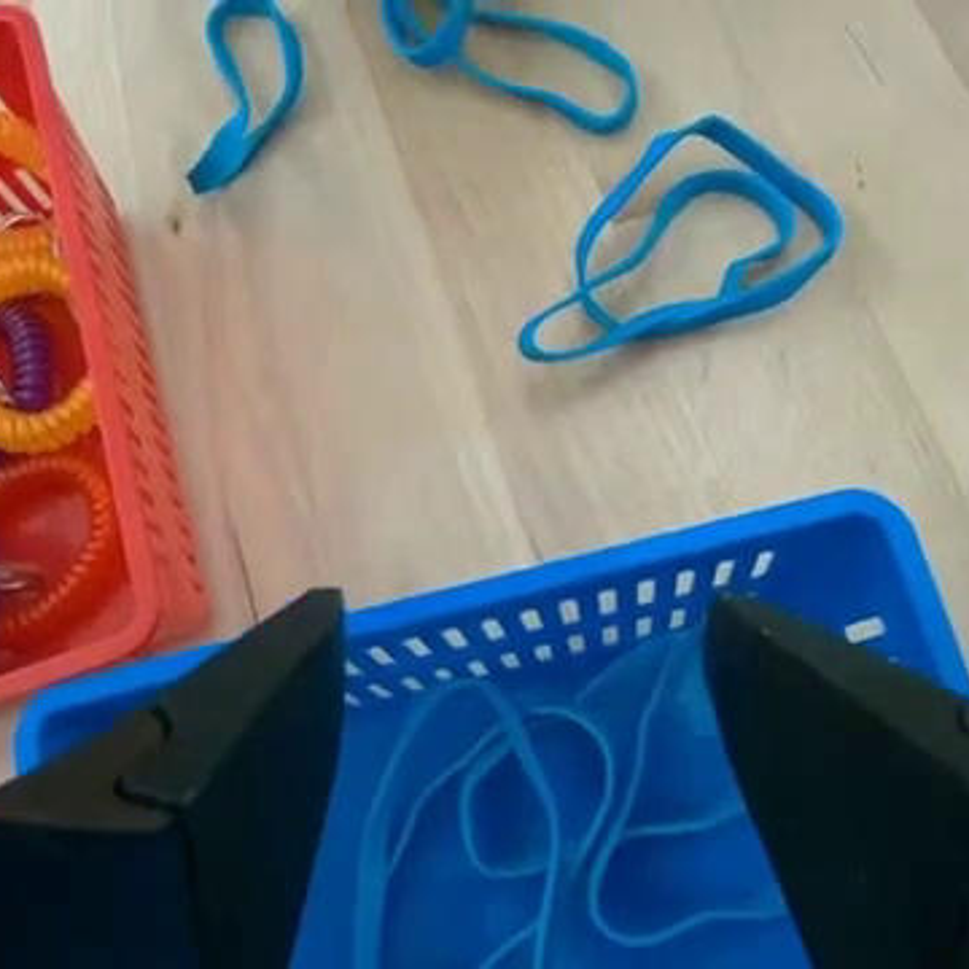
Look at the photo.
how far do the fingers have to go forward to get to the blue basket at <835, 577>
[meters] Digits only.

0.041

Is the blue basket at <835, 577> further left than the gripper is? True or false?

False

